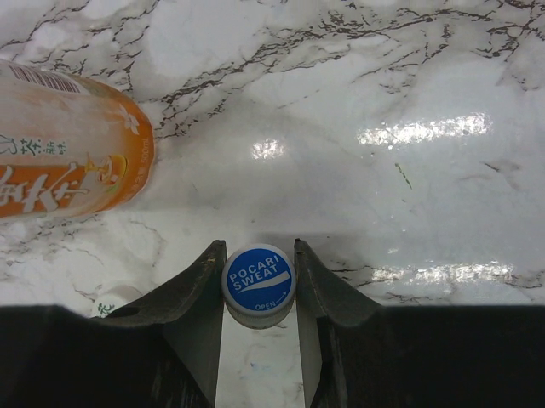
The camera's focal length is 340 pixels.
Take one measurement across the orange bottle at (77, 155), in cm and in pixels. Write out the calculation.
True size ≈ 5.8 cm
Opposite edges: (77, 76), (77, 214)
Apparent size = 214 - 76 = 138 px
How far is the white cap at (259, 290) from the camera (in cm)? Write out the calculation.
True size ≈ 3.2 cm
Opposite edges: (259, 244), (259, 328)
Apparent size = 328 - 244 = 84 px
Distance = focal length × true size / apparent size = 340 × 3.2 / 84 = 13.0 cm
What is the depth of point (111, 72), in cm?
18.0
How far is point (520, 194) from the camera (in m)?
0.144
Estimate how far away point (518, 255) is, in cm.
14.7
